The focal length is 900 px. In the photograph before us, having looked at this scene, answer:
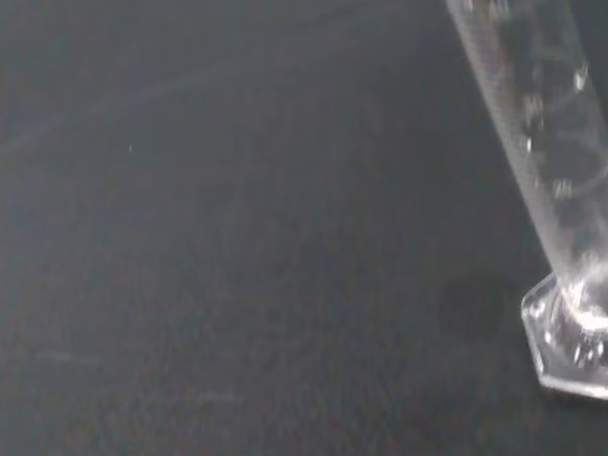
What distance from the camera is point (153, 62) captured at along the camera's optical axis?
580 millimetres

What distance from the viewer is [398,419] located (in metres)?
0.30

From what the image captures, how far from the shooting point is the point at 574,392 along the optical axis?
0.925ft

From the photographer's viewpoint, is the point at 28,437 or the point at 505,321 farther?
the point at 28,437

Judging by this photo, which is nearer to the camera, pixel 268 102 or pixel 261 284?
pixel 261 284

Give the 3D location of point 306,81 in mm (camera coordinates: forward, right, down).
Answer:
(481, 2, -79)

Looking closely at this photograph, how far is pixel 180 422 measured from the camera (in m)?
0.35

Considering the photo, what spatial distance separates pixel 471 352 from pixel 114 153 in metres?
0.28

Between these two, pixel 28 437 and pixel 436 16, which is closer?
pixel 28 437

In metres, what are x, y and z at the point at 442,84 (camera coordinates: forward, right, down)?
(0.425, 0.066, -0.069)

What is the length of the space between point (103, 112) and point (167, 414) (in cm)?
26.2

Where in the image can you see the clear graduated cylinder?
(535,105)

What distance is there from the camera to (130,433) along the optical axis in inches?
14.01

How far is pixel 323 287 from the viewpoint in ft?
1.20

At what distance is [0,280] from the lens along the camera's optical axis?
1.557 ft

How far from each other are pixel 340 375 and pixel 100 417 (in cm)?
10.5

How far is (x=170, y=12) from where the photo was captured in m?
0.63

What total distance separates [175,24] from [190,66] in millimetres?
69
